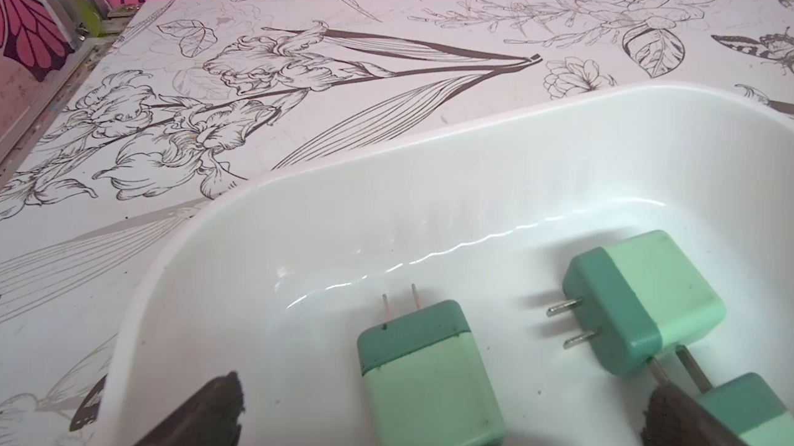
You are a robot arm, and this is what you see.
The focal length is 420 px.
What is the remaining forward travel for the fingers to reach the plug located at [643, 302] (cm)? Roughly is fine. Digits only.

6

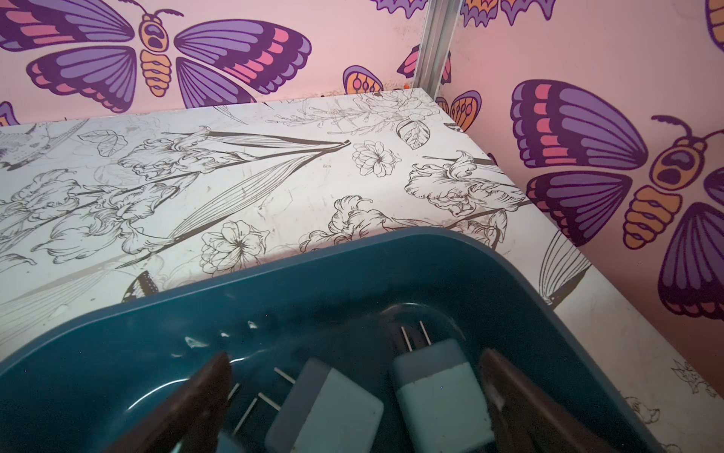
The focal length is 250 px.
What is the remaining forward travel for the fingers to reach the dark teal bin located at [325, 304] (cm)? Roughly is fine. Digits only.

6

